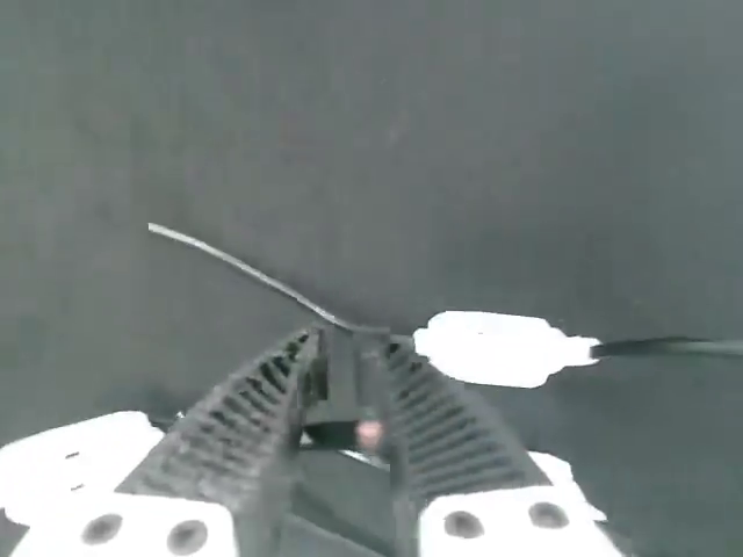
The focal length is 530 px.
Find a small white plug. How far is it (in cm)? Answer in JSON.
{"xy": [476, 347], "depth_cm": 22.5}
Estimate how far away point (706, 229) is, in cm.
26.0
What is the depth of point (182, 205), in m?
0.244
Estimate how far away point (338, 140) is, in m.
0.254
